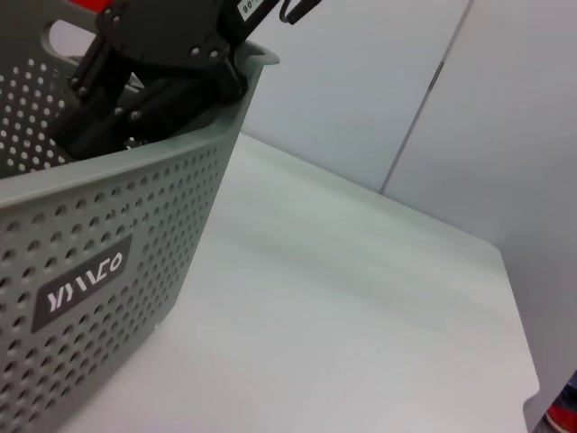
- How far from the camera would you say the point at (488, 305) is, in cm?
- Close to 60.9cm.
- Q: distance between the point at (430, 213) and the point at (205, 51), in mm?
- I get 617mm.
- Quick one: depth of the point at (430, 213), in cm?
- I'd say 82.1cm.
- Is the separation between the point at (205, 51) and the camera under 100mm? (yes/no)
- no
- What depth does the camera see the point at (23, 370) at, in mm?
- Close to 207mm.
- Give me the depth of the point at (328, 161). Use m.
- About 0.845m from the camera.
